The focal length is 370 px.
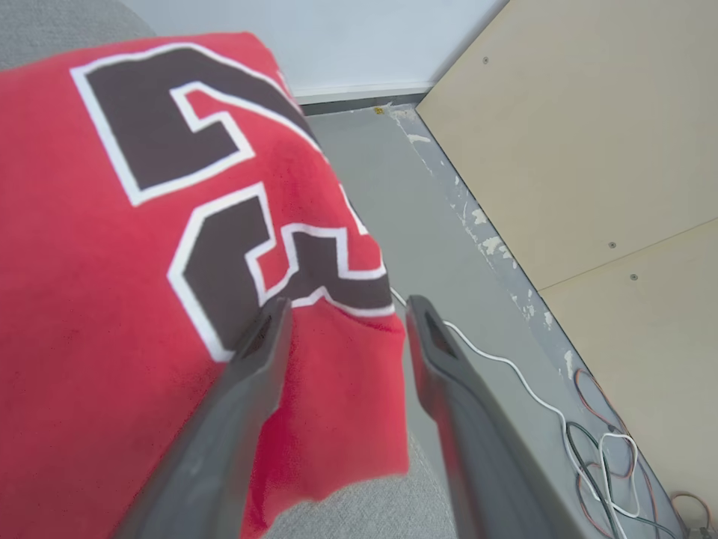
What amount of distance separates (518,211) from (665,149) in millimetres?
327

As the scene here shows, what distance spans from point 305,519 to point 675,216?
0.947 metres

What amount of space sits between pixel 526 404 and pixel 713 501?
61.0 cm

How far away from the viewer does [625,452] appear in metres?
0.917

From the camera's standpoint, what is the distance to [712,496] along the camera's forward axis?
0.850 metres

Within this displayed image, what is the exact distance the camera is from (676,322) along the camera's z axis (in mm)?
815

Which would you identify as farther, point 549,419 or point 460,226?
point 460,226

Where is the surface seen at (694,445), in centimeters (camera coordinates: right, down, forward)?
(83.8, 43.6, 85.1)

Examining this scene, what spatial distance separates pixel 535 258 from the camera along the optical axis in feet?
3.283

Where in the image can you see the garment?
(32, 314)

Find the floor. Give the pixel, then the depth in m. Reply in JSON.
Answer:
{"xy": [405, 195], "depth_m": 0.904}

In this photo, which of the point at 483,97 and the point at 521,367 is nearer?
the point at 521,367

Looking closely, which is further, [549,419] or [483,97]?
[483,97]

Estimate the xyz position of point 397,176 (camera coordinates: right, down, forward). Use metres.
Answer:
(0.093, -0.228, 0.920)

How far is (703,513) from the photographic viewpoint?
876 millimetres

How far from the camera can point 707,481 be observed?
0.851 metres

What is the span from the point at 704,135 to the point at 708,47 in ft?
0.501

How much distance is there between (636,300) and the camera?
0.860 metres

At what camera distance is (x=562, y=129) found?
864mm
